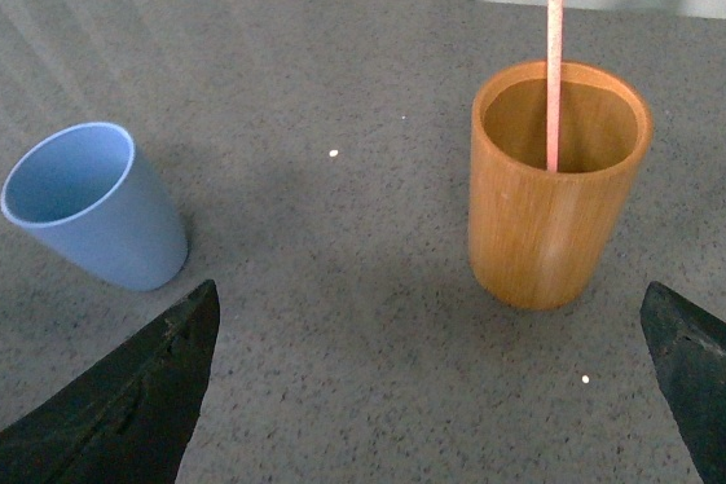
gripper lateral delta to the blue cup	left: 8.2 in
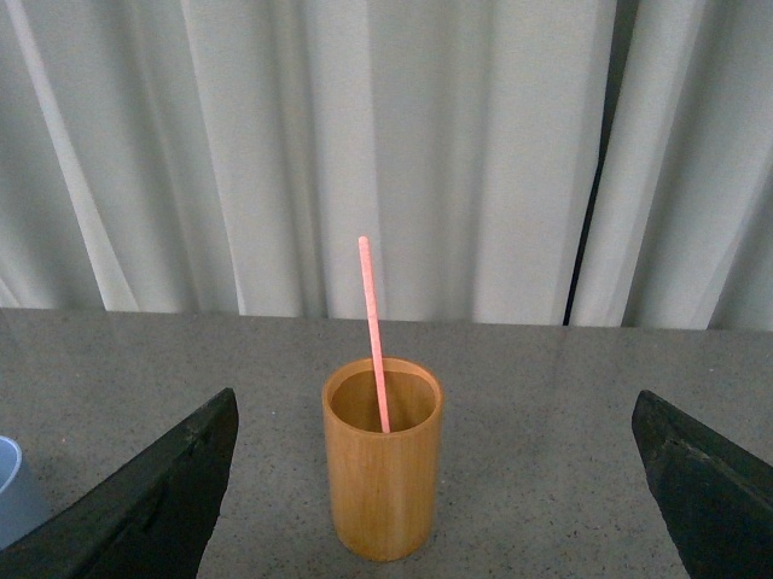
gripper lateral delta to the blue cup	left: 9.7 in
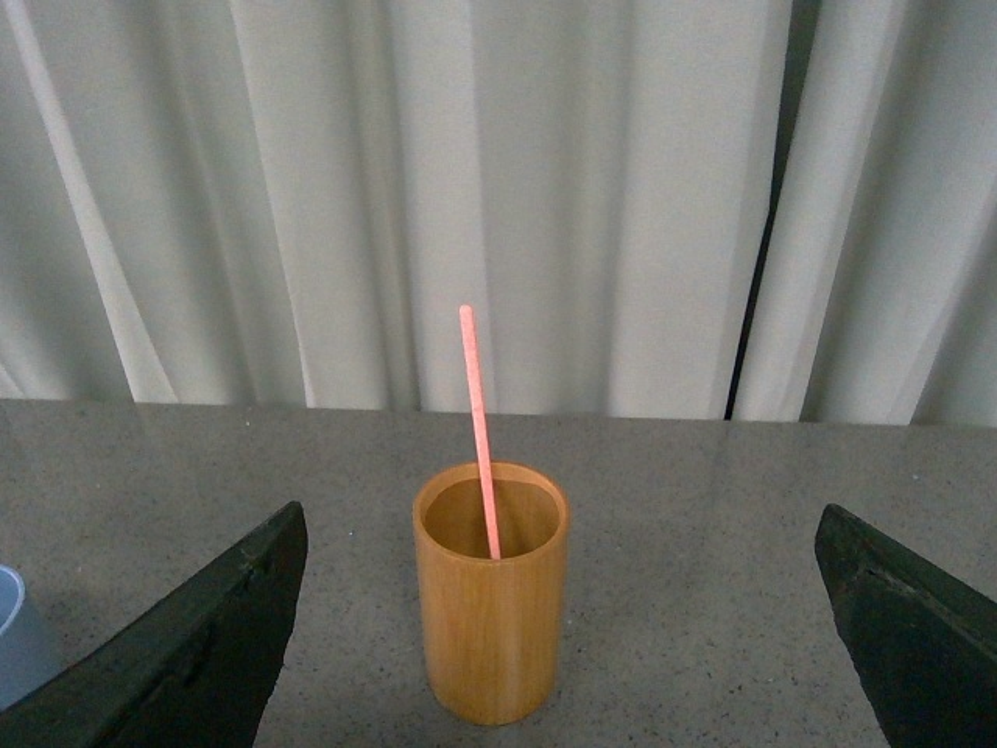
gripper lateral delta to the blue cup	left: 9.8 in
